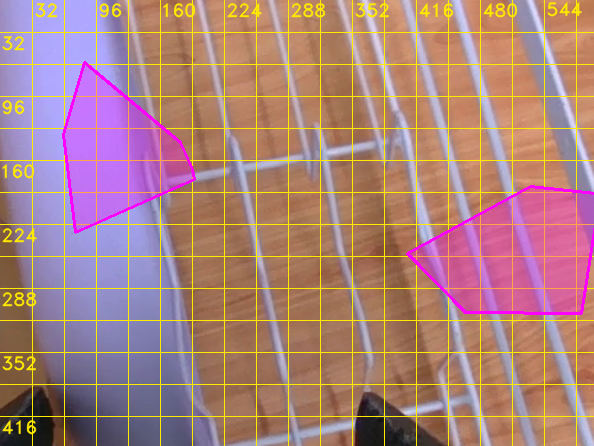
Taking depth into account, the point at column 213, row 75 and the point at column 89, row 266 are 25 cm apart.
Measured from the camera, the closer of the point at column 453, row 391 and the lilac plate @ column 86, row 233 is the lilac plate @ column 86, row 233.
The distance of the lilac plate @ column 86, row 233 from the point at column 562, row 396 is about 27 cm.
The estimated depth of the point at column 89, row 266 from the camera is 13 cm.
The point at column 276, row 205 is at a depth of 35 cm.
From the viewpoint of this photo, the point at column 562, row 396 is 34 cm away.
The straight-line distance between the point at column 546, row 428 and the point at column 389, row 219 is 11 cm.
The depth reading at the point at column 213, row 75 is 36 cm.
